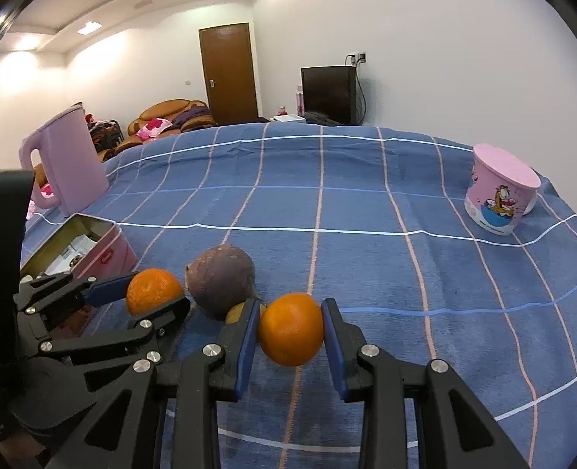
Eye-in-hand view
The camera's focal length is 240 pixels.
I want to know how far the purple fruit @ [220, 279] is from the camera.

About 14.0 cm

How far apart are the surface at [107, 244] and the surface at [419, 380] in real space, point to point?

About 24.8 cm

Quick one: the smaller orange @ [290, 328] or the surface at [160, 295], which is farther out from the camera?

The surface at [160, 295]

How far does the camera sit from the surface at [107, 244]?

About 17.5 cm

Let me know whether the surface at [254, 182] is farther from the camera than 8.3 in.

Yes

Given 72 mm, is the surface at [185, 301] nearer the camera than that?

No

